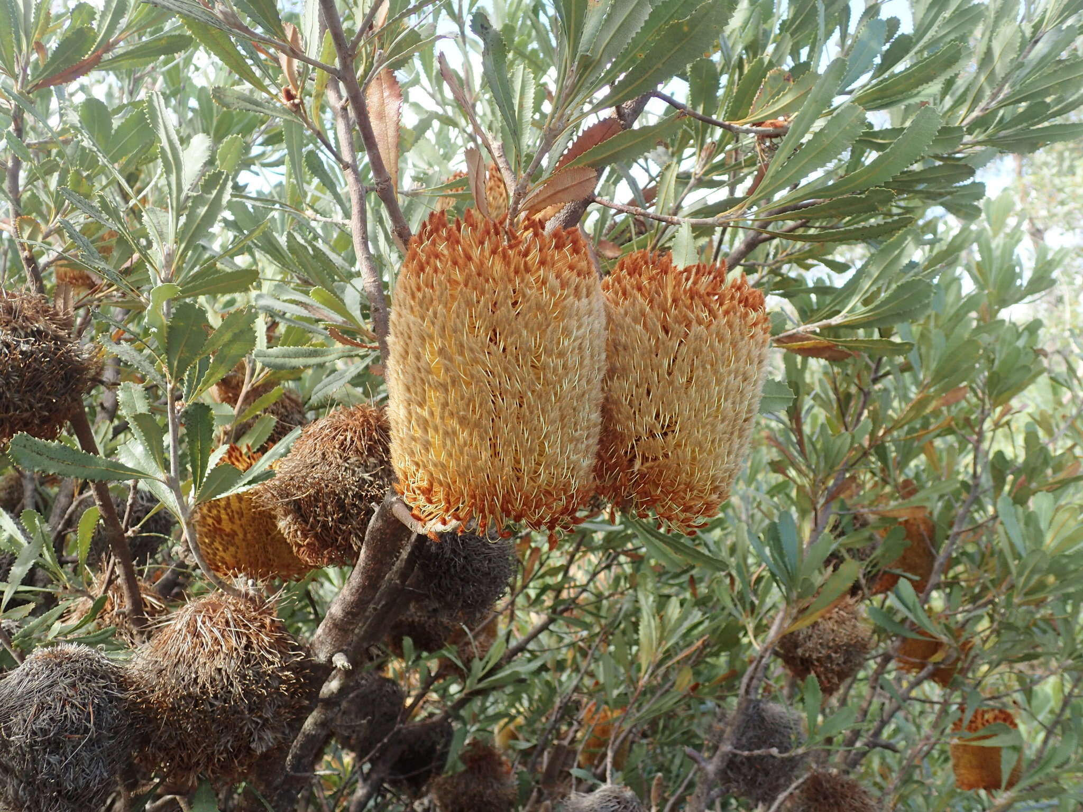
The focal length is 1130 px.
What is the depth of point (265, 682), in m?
0.483
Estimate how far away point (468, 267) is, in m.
0.354
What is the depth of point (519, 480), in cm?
36.6
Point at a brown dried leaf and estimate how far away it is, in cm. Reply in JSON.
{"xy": [386, 119], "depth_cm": 45.2}
